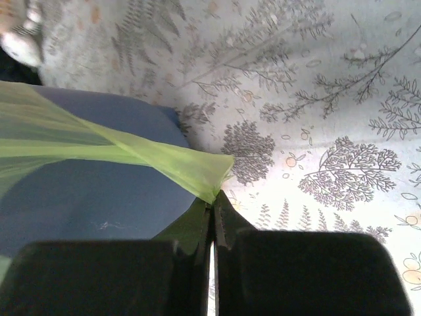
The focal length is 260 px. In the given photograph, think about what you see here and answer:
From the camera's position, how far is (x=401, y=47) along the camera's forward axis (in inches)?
6.85

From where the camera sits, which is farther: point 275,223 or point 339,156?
point 275,223

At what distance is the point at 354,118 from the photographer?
19.6 centimetres

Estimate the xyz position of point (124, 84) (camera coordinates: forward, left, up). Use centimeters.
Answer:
(34.5, 11.8, 10.5)

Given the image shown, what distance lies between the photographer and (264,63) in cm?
23.1

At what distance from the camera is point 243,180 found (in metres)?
0.260

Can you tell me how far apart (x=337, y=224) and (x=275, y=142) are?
0.286ft

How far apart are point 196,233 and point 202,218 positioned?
0.015 metres

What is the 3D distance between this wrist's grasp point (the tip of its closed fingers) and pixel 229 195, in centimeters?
12.5

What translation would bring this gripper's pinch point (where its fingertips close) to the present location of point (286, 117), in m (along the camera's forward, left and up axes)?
(0.077, -0.067, 0.057)

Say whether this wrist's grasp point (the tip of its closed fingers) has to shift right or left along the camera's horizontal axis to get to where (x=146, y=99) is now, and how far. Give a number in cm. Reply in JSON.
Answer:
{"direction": "left", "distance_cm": 8.3}

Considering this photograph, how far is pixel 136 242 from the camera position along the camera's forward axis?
0.113ft

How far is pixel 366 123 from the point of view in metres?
0.192

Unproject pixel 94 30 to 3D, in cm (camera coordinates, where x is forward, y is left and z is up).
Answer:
(36.8, 17.0, 19.1)

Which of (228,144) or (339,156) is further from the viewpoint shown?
(228,144)

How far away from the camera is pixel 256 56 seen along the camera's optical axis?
0.234 m

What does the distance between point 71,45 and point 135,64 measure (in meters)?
0.167

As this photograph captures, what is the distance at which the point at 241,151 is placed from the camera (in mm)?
256

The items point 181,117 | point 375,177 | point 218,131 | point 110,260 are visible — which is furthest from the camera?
point 181,117

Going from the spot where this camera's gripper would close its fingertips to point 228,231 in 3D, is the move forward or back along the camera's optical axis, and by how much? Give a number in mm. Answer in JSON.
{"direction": "back", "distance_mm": 65}

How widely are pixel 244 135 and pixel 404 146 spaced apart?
12.9 cm

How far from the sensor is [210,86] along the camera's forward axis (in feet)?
0.869

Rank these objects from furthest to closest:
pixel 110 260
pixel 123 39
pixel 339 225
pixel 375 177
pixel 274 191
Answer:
pixel 123 39 > pixel 274 191 > pixel 339 225 > pixel 375 177 > pixel 110 260

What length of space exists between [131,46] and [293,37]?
0.687ft

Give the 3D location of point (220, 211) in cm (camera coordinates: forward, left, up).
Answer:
(10.5, -0.4, -2.0)

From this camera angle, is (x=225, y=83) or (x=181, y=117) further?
(x=181, y=117)

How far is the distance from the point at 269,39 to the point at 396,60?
0.326 ft
